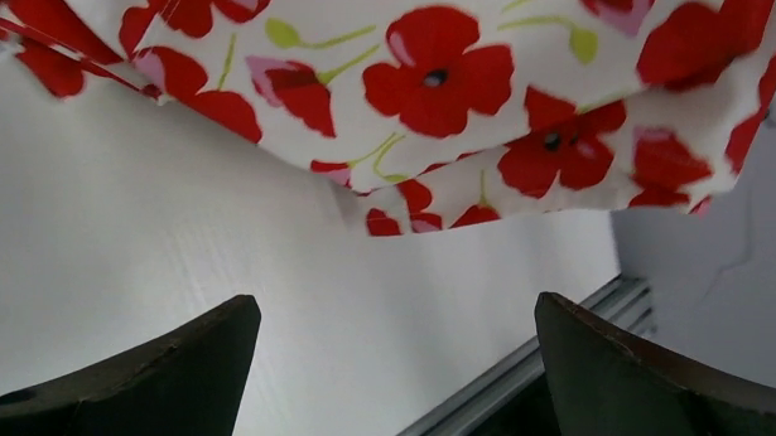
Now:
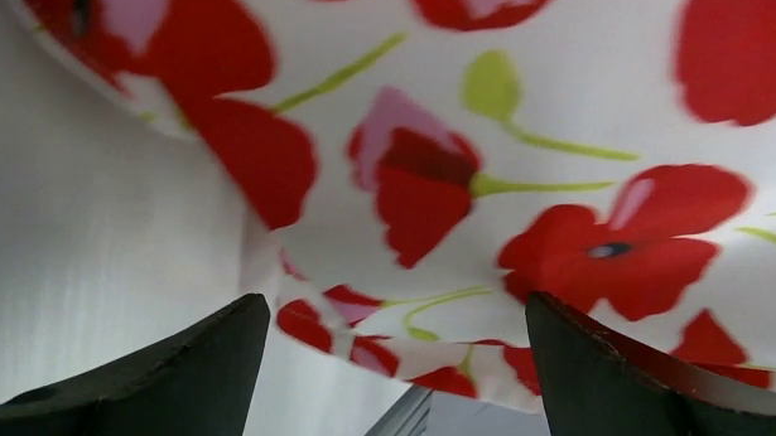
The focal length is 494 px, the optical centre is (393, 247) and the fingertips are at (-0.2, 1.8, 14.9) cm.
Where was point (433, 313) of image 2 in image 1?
[387, 161]
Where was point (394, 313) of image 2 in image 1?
[363, 169]
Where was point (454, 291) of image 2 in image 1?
[384, 142]
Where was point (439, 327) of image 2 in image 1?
[398, 168]
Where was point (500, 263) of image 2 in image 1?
[384, 114]
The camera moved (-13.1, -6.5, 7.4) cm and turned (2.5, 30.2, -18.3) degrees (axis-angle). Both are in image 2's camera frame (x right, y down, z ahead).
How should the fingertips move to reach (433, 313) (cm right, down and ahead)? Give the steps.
Match in image 1: (387, 161)
Lens distortion: small
Without the rotation = (387, 161) rotated by (-2.5, -30.2, 18.3) degrees = (134, 129)
Parallax in x = 134 - 433 = -299 px
Pixels from centre = 134 - 393 = -259 px
Depth = (focal length * move right - pixels from centre * move ahead) / parallax = (494 * (-13.1) - (-259) * 7.4) / (-299) = (-6471.4 - (-1916.6)) / (-299) = -4554.8 / (-299) = 15.2 cm
Right of the camera = (x - centre x) * depth / focal length = (433 - 393) * 15.2 / 494 = 1.2 cm
Down from the camera = (y - centre y) * depth / focal length = (313 - 247) * 15.2 / 494 = 2.0 cm
Offset = (right, down, depth) - fingertips = (1.2, 2.0, 15.2) - (-0.2, 1.8, 14.9) = (1.4, 0.2, 0.3) cm
Between the fingers? yes
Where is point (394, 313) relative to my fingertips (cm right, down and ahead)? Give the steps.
Match in image 1: (363, 169)
Lens distortion: small
Without the rotation = (363, 169) rotated by (-2.5, -30.2, 18.3) degrees = (101, 126)
Parallax in x = 101 - 394 = -293 px
Pixels from centre = 101 - 393 = -292 px
Depth = (focal length * move right - pixels from centre * move ahead) / parallax = (494 * (-13.1) - (-292) * 7.4) / (-293) = (-6471.4 - (-2160.8)) / (-293) = -4310.6 / (-293) = 14.7 cm
Right of the camera = (x - centre x) * depth / focal length = (394 - 393) * 14.7 / 494 = 0.0 cm
Down from the camera = (y - centre y) * depth / focal length = (313 - 247) * 14.7 / 494 = 2.0 cm
Offset = (right, down, depth) - fingertips = (0.0, 2.0, 14.7) - (-0.2, 1.8, 14.9) = (0.2, 0.2, -0.2) cm
Between the fingers? yes
